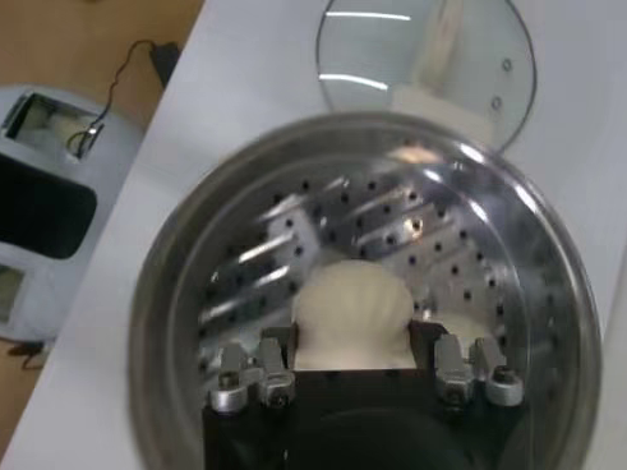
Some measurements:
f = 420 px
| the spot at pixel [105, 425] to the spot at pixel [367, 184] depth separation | 104 mm |
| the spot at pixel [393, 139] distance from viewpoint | 319 mm |
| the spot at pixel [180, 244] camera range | 288 mm |
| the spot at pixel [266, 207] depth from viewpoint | 334 mm |
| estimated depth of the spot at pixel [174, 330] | 293 mm |
